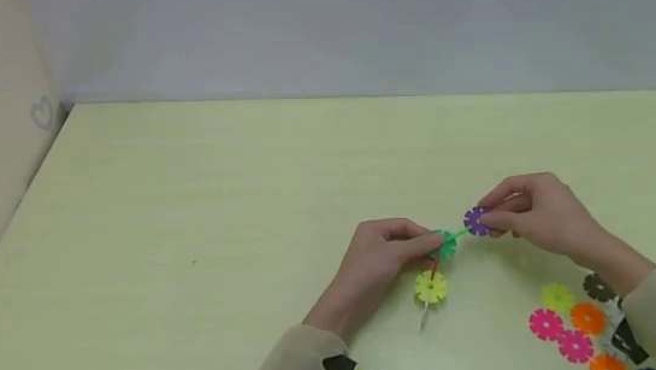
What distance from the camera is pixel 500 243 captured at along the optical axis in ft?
2.054

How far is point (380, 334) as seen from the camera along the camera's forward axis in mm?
585

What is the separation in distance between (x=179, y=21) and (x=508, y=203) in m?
0.445

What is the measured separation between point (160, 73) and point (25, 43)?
0.525ft

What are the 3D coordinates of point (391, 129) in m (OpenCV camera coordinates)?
(0.086, -0.082, 0.770)

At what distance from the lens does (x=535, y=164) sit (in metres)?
0.696

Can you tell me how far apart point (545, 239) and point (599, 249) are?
0.149ft

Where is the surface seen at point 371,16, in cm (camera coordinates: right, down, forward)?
(4.9, -21.3, 63.7)

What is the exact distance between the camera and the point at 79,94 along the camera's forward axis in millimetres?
817

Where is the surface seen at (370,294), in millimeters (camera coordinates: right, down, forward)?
(41, 109, 557)

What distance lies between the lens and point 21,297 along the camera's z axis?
0.674 metres

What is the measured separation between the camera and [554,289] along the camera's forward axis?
1.950 feet

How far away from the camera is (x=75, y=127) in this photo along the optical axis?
79.8 centimetres

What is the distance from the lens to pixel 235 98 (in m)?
0.782

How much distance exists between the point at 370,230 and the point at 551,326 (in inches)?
7.92

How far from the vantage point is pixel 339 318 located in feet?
1.770
